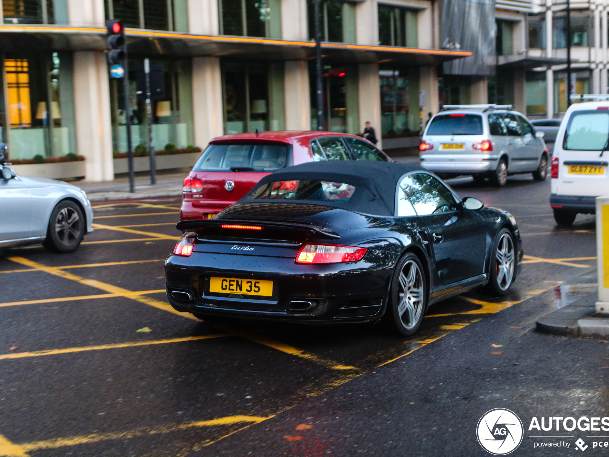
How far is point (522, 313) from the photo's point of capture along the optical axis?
22.6 ft

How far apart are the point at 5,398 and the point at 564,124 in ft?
31.0

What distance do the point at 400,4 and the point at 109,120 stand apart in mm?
16982

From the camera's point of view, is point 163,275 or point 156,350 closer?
point 156,350

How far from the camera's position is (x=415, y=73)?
130 feet

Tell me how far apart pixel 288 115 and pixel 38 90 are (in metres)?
10.5

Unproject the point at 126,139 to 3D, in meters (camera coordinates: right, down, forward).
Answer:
(-5.89, -2.93, 26.91)

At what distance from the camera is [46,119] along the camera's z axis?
82.5ft

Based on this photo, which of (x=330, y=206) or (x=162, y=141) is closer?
(x=330, y=206)

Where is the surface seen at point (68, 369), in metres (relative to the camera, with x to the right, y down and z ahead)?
(-1.58, 0.95, 5.44)

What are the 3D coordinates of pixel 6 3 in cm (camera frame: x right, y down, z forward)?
(-848, -641, 2308)

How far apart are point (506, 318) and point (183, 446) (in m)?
3.54

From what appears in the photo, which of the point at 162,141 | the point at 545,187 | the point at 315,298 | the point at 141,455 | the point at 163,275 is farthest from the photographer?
the point at 162,141

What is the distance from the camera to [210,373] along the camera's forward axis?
5295 millimetres

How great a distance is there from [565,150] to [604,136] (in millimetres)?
597

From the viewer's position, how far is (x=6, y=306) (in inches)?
295

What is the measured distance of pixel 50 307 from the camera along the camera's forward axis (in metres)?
7.46

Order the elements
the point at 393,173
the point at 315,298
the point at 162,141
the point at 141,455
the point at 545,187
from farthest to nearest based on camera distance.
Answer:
the point at 162,141 > the point at 545,187 > the point at 393,173 > the point at 315,298 > the point at 141,455

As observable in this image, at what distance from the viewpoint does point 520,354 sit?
5598 mm

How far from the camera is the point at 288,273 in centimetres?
557

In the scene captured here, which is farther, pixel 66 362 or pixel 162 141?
pixel 162 141

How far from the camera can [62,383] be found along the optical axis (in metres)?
5.13

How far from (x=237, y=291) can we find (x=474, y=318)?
2168mm
